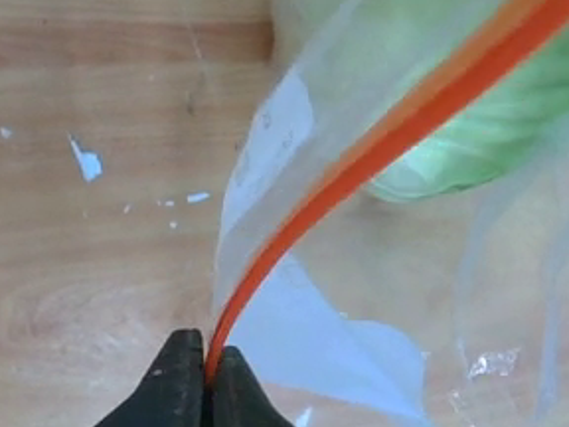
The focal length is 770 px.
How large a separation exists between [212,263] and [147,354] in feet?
0.13

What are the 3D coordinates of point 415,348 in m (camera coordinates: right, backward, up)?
(0.055, -0.330, -0.058)

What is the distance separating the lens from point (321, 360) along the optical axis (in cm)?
30.7

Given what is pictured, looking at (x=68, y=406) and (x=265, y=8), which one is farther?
(x=265, y=8)

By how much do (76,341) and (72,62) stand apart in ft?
0.31

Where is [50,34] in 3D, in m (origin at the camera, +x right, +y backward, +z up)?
(-0.076, -0.247, 0.058)

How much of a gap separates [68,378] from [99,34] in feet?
0.38

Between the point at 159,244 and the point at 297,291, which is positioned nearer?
the point at 159,244

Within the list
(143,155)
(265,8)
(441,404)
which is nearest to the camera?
(143,155)

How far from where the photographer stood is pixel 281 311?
29.6 cm

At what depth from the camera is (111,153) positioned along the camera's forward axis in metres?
0.26

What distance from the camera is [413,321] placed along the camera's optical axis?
0.33m

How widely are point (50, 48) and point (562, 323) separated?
26.3 cm

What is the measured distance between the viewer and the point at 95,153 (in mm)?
257

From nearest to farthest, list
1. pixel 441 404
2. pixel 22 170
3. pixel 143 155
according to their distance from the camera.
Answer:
pixel 22 170 → pixel 143 155 → pixel 441 404

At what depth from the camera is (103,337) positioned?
0.26 meters

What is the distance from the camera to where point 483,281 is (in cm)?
34.7

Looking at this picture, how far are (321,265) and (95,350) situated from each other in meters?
0.09

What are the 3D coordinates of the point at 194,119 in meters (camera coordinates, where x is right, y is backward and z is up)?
(-0.032, -0.274, 0.033)

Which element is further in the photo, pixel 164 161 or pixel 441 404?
pixel 441 404

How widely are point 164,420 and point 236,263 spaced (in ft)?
0.60

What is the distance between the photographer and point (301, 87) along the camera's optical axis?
0.29 m

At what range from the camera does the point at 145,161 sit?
10.47 inches
